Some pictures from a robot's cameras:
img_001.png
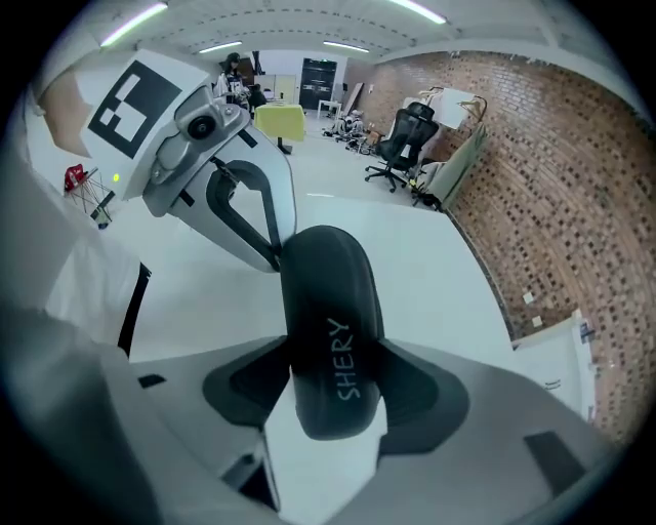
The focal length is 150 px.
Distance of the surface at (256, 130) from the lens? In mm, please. 89
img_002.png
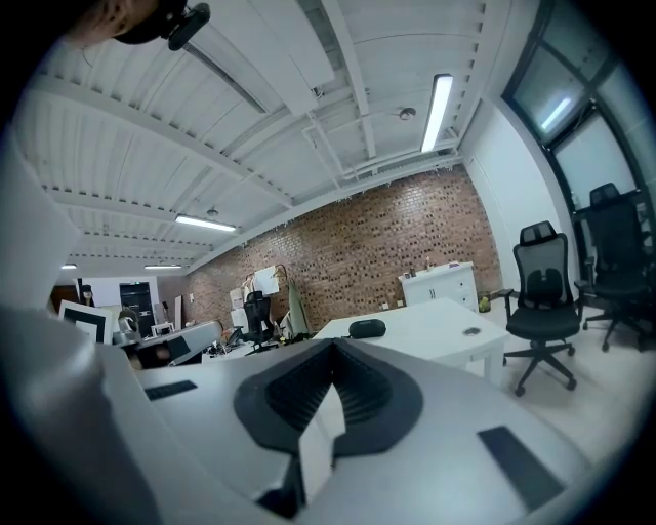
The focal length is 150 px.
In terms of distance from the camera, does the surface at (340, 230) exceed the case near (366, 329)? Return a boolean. True
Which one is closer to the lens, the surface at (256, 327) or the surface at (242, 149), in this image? surface at (242, 149)
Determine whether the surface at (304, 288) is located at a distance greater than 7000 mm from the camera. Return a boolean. False
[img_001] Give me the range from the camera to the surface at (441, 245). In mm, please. 283
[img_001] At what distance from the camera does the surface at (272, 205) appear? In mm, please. 111
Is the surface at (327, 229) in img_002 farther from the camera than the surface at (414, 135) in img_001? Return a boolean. True
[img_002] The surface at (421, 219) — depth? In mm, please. 2324
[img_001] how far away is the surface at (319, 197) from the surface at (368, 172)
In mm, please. 2416
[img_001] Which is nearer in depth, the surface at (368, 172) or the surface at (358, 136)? surface at (368, 172)
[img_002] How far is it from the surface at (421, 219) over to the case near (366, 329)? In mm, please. 2394
